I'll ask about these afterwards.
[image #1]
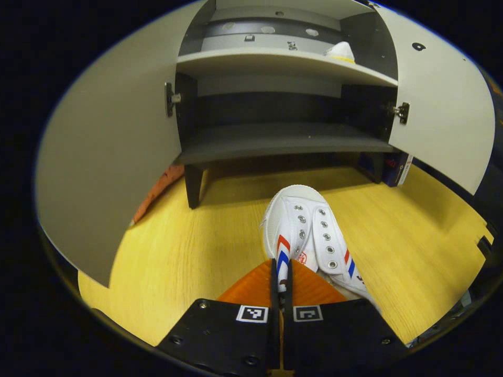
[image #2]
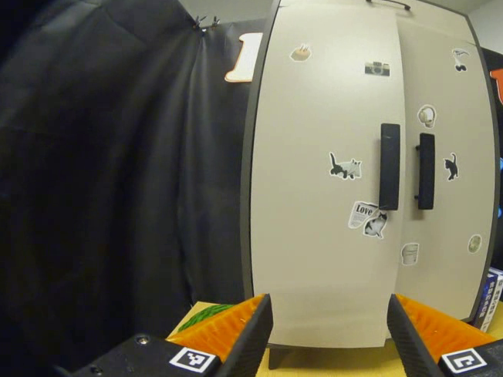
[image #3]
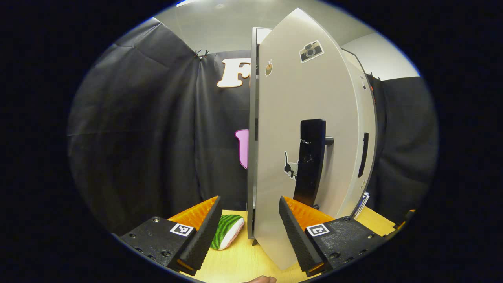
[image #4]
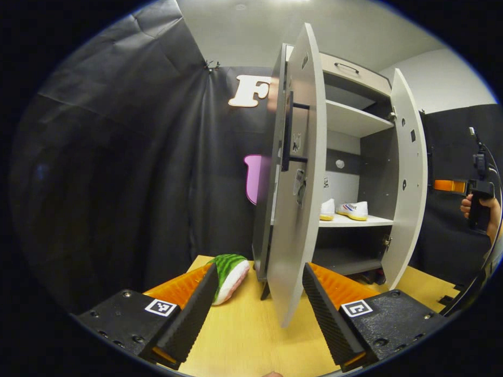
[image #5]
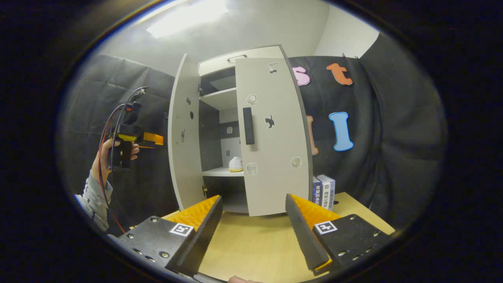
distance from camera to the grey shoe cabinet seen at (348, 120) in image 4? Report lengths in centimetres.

56.8 cm from the camera.

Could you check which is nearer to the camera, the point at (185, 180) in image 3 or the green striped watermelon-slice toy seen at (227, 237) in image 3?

That's the green striped watermelon-slice toy seen at (227, 237) in image 3.

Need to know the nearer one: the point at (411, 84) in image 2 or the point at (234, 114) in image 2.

Looks like the point at (411, 84) in image 2.

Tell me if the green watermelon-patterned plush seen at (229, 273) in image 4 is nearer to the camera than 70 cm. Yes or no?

Yes

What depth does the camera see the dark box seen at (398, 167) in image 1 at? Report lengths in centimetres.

Roughly 28.2 cm.

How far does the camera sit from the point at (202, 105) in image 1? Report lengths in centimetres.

Maybe 41.2 cm.

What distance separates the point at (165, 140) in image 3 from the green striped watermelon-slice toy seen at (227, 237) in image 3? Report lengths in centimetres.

roughly 58.2 cm

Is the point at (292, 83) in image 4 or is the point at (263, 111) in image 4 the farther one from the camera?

The point at (263, 111) in image 4 is deeper.

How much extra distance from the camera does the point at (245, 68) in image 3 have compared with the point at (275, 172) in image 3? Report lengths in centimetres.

The point at (245, 68) in image 3 is farther by 49.3 cm.

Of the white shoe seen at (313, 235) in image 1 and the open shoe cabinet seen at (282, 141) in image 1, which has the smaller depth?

It's the white shoe.

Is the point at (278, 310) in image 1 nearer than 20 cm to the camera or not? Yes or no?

Yes

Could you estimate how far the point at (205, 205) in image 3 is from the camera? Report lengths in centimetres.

Approximately 10.7 cm.

